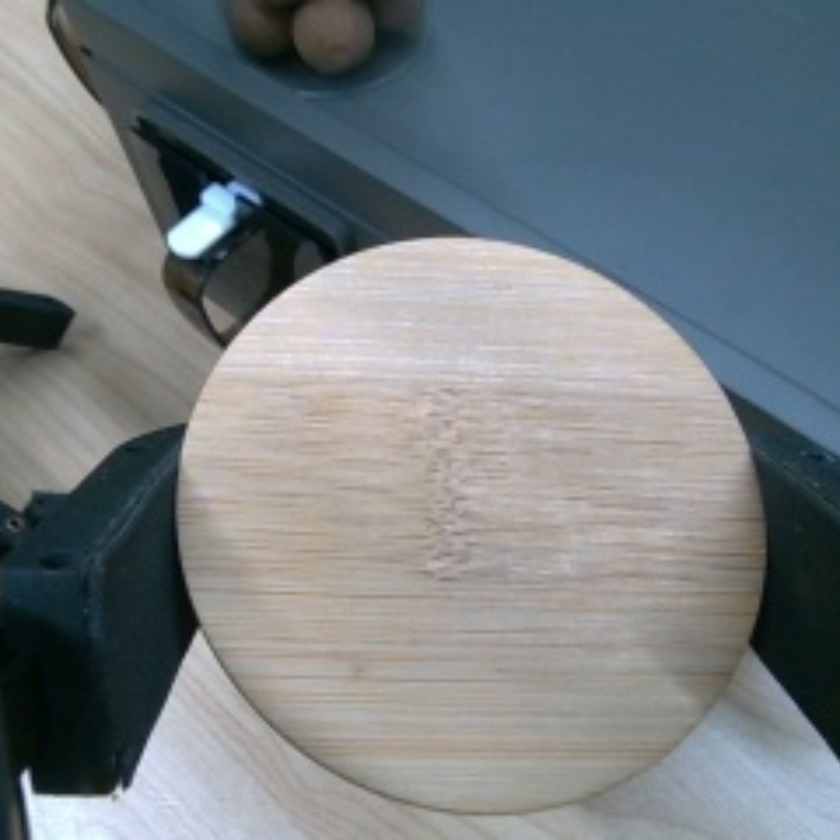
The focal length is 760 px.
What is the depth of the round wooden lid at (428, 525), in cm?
8.5
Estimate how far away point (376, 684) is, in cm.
8.2
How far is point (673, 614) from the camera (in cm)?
8.4
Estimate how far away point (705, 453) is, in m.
0.087
